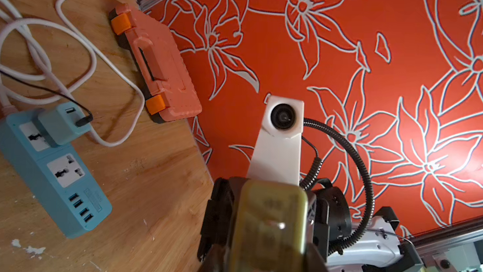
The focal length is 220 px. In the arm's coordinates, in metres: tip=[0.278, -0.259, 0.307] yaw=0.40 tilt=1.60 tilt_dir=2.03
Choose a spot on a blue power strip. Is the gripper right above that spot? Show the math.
Blue power strip: pixel (49, 166)
Where the gripper would land: below the picture
Error right in the picture ≈ -0.064 m
Error up in the picture ≈ 0.162 m
Picture right, in the arm's axes = (cos(yaw), sin(yaw)) = (cos(0.40), sin(0.40)) = (0.921, 0.389)
Picture up, in the arm's axes = (-sin(yaw), cos(yaw)) = (-0.389, 0.921)
Move = error right × picture right + error up × picture up = -0.064 × (0.921, 0.389) + 0.162 × (-0.389, 0.921) = (-0.122, 0.124) m
Goal = tip + move = (0.278, -0.259) + (-0.122, 0.124) = (0.156, -0.135) m
Distance to move = √((-0.122)² + 0.124²) = 0.174 m
Lined up (within 0.02 m)? 0.174 ≥ 0.02, so no
